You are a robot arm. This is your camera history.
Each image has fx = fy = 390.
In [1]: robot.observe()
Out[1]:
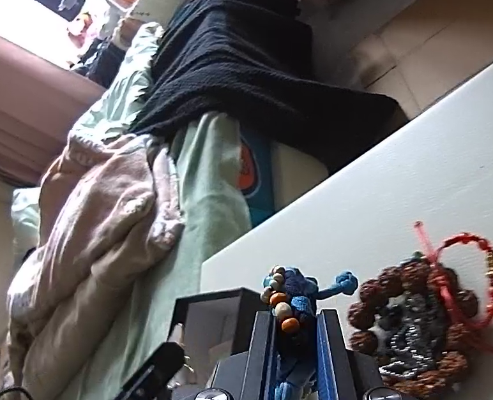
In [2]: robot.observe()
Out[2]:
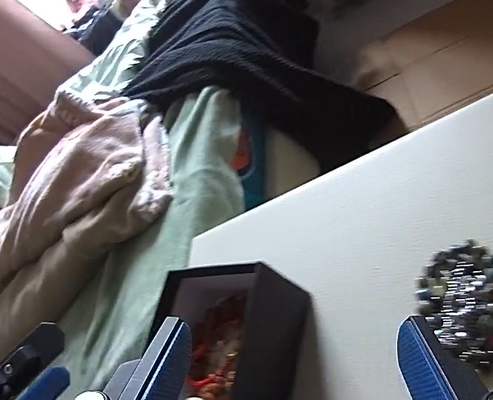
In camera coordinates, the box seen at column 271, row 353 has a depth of 233 millimeters.
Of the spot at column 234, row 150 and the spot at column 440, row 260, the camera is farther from the spot at column 234, row 150.
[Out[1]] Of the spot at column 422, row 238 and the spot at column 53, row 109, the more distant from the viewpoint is the spot at column 53, row 109.
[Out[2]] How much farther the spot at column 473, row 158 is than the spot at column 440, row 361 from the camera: 155 millimeters.
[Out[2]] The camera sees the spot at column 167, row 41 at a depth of 1026 millimeters.
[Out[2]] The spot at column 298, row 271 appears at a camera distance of 296 millimeters.
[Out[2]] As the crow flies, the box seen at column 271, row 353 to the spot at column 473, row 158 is 187 millimeters.
